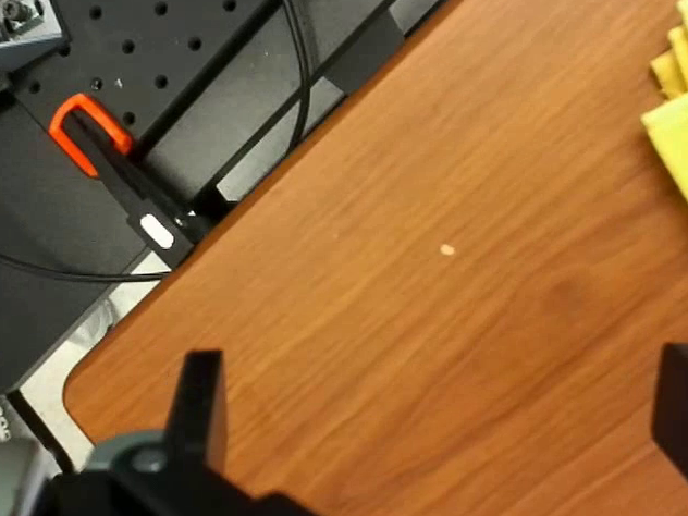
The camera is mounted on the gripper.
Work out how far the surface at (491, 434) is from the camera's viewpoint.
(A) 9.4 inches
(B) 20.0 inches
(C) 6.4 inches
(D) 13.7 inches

(D) 13.7 inches

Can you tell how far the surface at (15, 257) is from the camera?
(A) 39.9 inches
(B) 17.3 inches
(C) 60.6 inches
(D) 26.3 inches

(B) 17.3 inches

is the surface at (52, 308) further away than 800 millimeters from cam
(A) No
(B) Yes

(A) No

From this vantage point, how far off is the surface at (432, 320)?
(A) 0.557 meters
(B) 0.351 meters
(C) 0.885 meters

(B) 0.351 meters

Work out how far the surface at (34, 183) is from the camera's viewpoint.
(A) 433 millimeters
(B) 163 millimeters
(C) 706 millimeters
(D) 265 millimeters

(A) 433 millimeters

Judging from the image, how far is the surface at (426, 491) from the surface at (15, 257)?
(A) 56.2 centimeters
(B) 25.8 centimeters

(B) 25.8 centimeters

